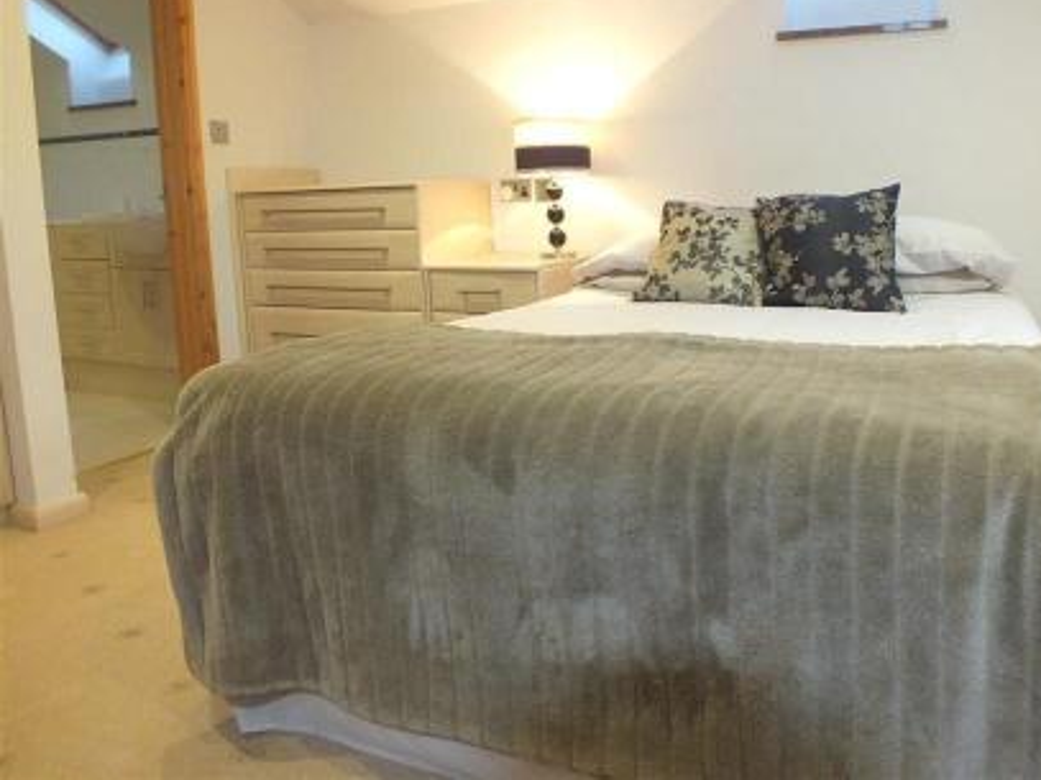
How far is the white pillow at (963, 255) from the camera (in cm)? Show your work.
Edge pixels: (895, 244), (1014, 260)
Real span ≈ 35.1 cm
Apparent span = √((1014 - 895)² + (260 - 244)²) = 120 px
Focal length ≈ 810 px
Distance = focal length × real span / apparent span = 810 × 35.1 / 120 = 236.9 cm
